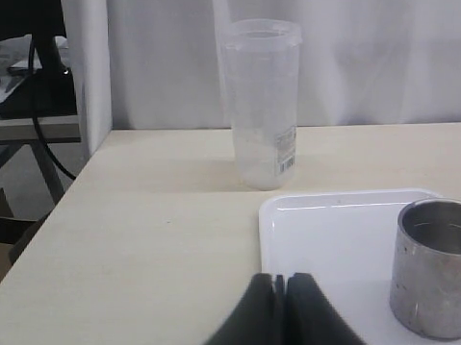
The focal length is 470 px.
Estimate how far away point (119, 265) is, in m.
0.426
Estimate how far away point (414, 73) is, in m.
0.650
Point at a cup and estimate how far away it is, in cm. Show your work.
Pixel: (448, 241)
Edge pixels: (423, 335), (456, 201)
Span in the image = sqrt((456 - 423)**2 + (335 - 201)**2) = 138 px
Real span ~ 10.3 cm
Distance = focal length * real span / span in the image = 470 * 10.3 / 138 = 35.1 cm
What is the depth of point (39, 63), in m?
0.773
